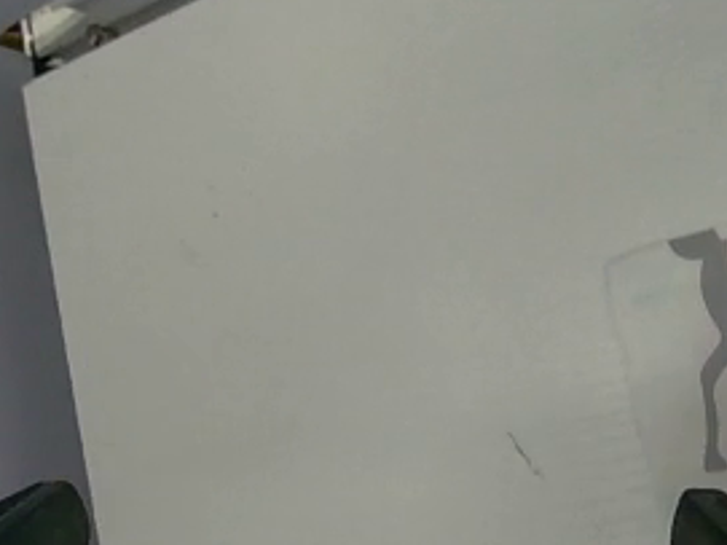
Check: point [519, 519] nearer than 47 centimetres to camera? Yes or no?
Yes
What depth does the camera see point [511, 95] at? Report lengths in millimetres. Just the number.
337
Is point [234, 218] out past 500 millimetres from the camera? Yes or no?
No
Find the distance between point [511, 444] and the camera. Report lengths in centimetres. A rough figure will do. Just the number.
33
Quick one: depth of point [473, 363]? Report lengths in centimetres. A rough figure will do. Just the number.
34
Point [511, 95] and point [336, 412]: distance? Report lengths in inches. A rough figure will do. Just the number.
5
